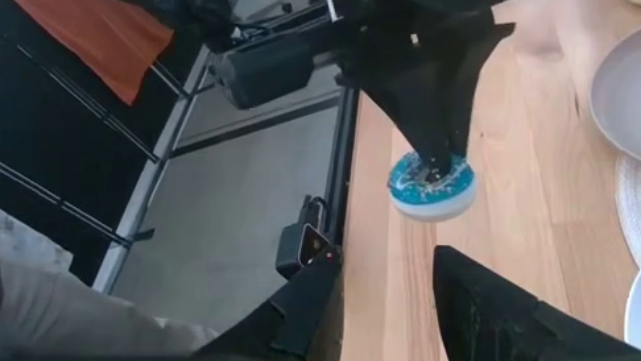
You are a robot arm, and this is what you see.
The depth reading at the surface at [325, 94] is 213 cm.
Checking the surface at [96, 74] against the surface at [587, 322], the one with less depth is the surface at [587, 322].
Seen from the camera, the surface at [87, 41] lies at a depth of 240 cm.
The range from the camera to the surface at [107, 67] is 248 cm.
